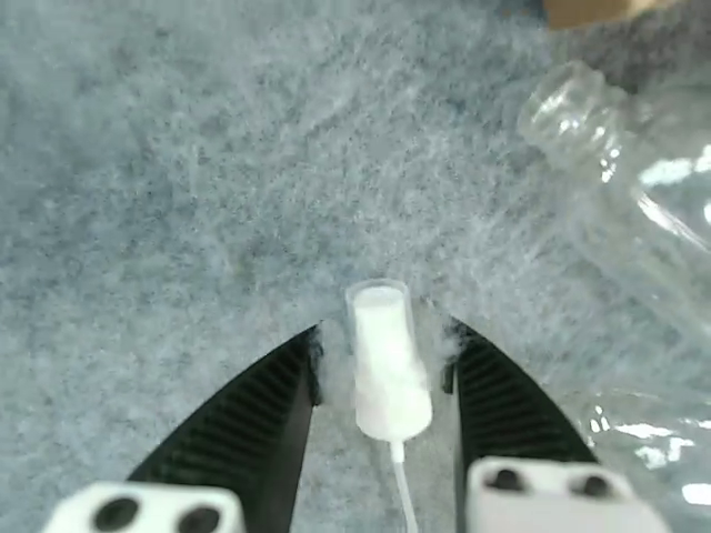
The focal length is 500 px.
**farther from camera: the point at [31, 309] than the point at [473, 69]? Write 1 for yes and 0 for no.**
1

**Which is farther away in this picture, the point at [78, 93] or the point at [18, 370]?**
point at [18, 370]

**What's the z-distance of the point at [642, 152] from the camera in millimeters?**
127

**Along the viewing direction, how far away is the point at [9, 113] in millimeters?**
127

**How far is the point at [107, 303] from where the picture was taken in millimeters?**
148

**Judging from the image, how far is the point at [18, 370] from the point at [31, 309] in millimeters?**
24

